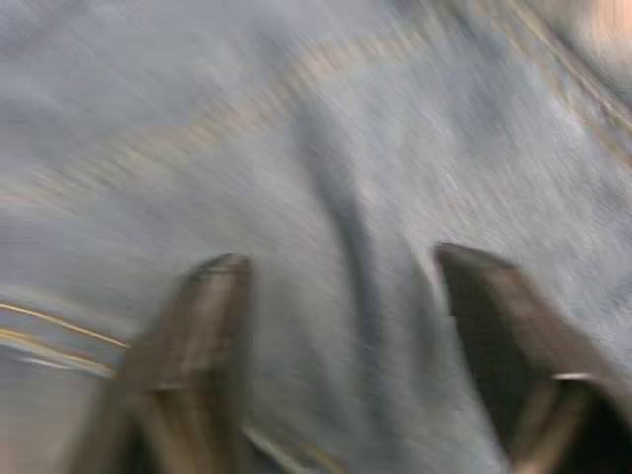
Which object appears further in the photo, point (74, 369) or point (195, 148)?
point (195, 148)

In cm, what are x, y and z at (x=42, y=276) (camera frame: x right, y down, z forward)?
(-7.7, 1.3, 10.8)

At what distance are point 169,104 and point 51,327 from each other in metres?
0.08

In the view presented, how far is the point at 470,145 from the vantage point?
0.12 metres

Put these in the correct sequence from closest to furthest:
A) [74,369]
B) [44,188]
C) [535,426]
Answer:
[535,426] < [74,369] < [44,188]

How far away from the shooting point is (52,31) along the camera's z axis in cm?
14.8

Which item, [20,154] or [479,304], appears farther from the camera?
[20,154]

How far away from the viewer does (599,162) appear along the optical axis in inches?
4.61

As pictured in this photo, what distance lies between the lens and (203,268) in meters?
0.08

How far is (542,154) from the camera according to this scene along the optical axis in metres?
0.12

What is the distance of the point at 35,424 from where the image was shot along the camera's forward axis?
0.304ft

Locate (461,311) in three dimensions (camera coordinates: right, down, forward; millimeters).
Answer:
(31, 17, 84)

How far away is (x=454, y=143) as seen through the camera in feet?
0.41

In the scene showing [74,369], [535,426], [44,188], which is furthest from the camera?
[44,188]

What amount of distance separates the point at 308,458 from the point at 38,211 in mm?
106

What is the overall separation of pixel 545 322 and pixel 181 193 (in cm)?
10.2

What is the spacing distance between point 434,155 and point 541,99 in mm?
40

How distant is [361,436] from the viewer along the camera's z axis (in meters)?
0.09

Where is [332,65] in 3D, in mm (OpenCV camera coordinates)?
(6, -59, 139)

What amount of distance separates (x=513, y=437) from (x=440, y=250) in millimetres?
44

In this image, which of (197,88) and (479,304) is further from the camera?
(197,88)

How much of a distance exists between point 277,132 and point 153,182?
4.3cm

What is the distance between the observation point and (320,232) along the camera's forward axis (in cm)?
11.5
